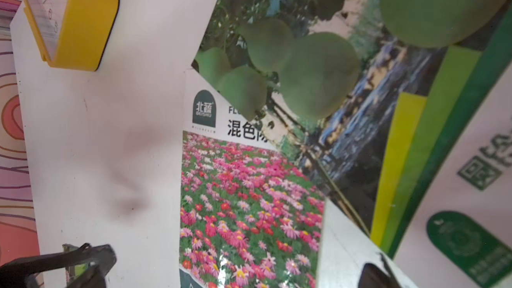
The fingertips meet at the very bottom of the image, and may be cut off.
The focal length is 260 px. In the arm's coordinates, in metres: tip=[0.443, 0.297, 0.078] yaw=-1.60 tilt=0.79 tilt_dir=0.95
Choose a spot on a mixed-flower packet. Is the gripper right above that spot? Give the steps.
Mixed-flower packet: at (251, 203)
Where the gripper would land: (312, 223)
Error right in the image: about -0.043 m
Error up in the image: about 0.001 m
Image right, in the arm's axes = (cos(yaw), sin(yaw)) = (cos(-1.60), sin(-1.60)) = (-0.029, -1.000)
Image up, in the arm's axes = (-sin(yaw), cos(yaw)) = (1.000, -0.029)
Move = error right * image right + error up * image up = -0.043 * (-0.029, -1.000) + 0.001 * (1.000, -0.029) = (0.002, 0.043) m
Goal = tip + move = (0.443, 0.297) + (0.002, 0.043) = (0.445, 0.340) m
Distance to move = sqrt(0.002^2 + 0.043^2) = 0.043 m
Lined up (within 0.02 m)? 0.043 >= 0.02, so no
